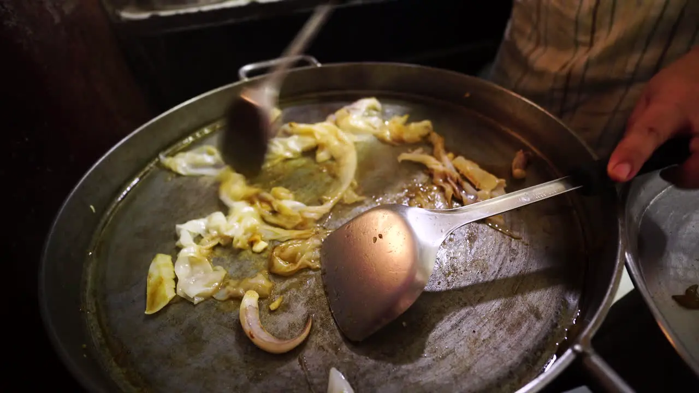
Tip to tip, the pan rim @ <529, 385> measures about 41.7 centimeters.
